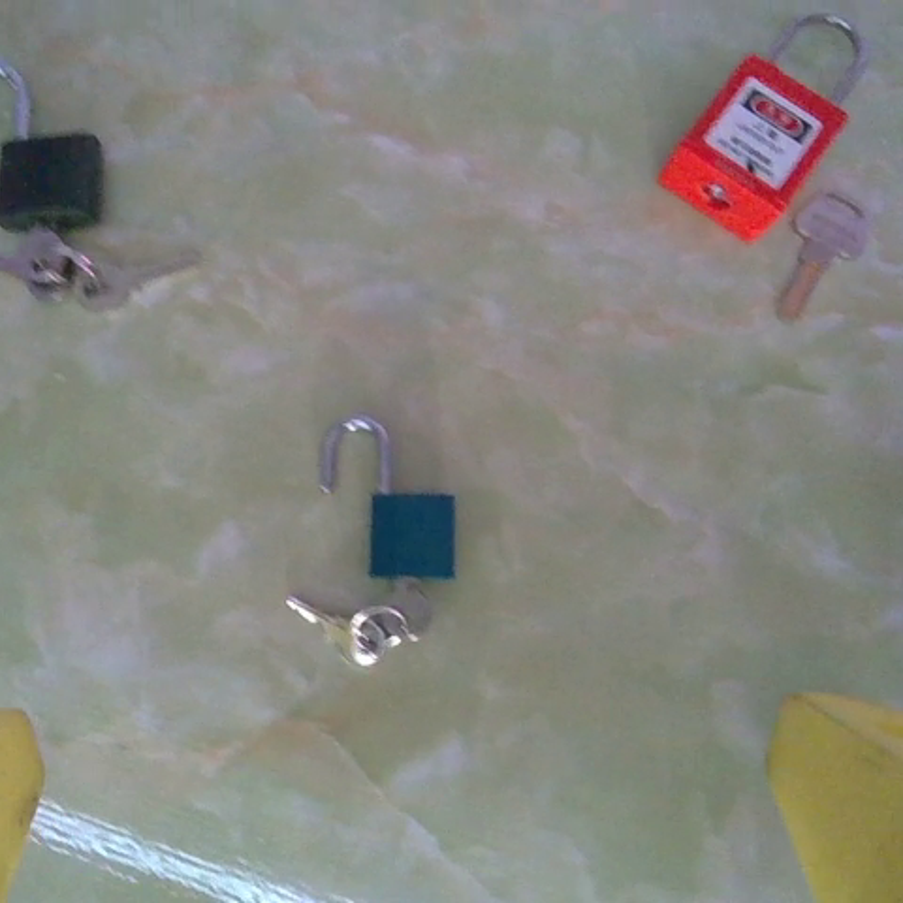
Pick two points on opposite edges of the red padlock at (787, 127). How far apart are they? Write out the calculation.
Real size ≈ 3.8 cm
Endpoints: (726, 84), (824, 154)
Size in pixels = √((824 − 726)² + (154 − 84)²) = 120 px
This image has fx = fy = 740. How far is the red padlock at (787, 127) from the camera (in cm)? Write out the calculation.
Depth = focal length × real size / size in pixels = 740 × 3.8 / 120 = 23.4 cm
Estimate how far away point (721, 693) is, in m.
0.213
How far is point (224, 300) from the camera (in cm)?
23.4
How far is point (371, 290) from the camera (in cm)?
23.6
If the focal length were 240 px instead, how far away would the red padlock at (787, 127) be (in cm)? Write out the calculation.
Depth = focal length × real size / size in pixels = 240 × 3.8 / 120 = 7.6 cm
